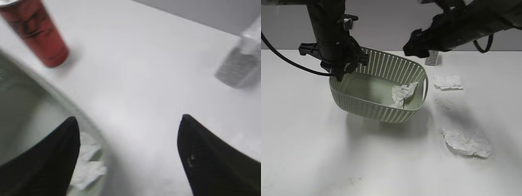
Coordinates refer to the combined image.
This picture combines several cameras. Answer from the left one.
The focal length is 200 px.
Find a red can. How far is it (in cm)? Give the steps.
Position in the image: (39, 32)
Opposite edges: (22, 39), (49, 15)
Size in pixels = √((49 − 22)² + (39 − 15)²) = 36 px
Physical size ≈ 4.6 cm
Depth = focal length × physical size / size in pixels = 200 × 4.6 / 36 = 25.6 cm
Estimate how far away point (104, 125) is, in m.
0.301
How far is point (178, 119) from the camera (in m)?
0.292
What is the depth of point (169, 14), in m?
0.374
